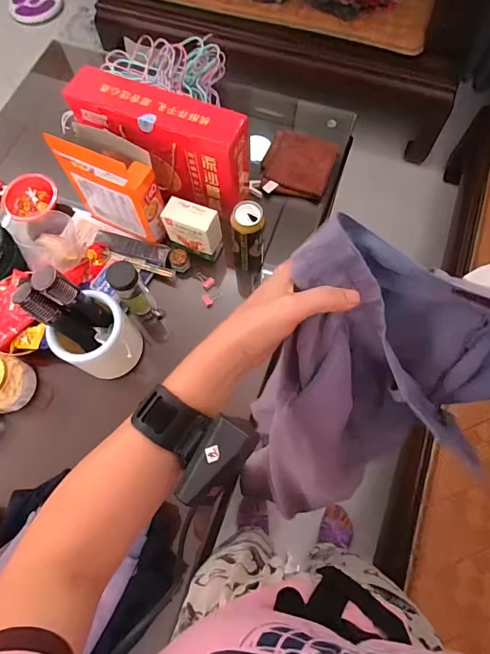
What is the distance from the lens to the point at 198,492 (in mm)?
283

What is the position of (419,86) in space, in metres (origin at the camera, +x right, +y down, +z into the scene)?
(0.632, -0.873, 1.446)

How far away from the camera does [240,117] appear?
70.3cm

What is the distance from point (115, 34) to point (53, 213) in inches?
45.74

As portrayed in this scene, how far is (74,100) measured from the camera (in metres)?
0.759

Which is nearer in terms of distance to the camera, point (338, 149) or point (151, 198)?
point (151, 198)

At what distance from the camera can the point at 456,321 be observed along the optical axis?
1.062ft

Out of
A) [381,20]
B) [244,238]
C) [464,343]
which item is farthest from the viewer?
[381,20]

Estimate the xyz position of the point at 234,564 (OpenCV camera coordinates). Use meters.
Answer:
(-0.014, 0.319, 0.537)

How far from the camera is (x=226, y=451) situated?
28.1 centimetres

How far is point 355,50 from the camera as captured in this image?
1.480m

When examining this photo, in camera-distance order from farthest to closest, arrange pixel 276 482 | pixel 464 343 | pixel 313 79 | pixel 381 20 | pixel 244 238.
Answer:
pixel 313 79, pixel 381 20, pixel 244 238, pixel 276 482, pixel 464 343

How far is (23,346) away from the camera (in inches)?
30.22

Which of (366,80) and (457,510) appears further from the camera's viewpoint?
(366,80)

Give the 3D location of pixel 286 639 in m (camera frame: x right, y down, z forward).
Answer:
(0.024, 0.179, 0.228)

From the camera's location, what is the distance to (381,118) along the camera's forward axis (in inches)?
62.57

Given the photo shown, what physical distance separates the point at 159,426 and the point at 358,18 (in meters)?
1.498

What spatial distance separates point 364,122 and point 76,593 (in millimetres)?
1812

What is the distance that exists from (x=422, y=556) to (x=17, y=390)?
0.851 meters

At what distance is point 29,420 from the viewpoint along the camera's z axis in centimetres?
81.7

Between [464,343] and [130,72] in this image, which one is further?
[130,72]

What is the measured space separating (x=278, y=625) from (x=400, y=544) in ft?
2.508

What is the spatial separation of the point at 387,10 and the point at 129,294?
127.2 cm
